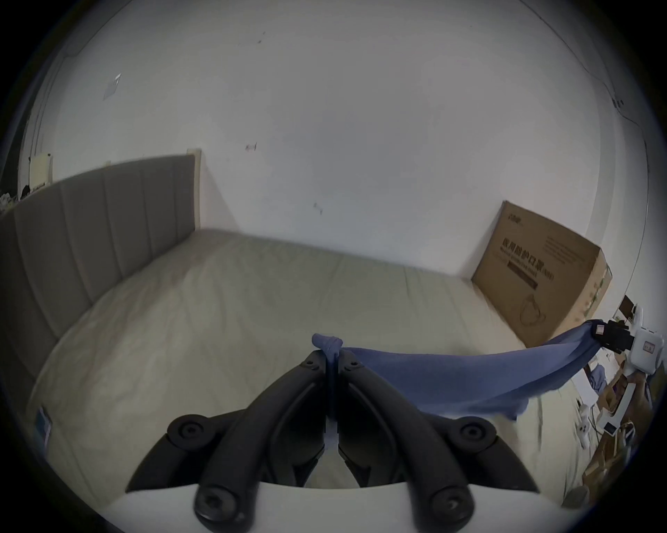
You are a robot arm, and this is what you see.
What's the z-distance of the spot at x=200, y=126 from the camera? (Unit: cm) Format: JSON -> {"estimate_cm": 61.9}
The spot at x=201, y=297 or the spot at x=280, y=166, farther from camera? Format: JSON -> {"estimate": "spot at x=280, y=166"}
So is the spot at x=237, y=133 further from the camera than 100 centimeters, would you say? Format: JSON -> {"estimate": false}
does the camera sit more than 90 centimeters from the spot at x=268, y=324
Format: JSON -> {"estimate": false}
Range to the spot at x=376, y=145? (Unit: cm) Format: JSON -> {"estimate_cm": 69.1}
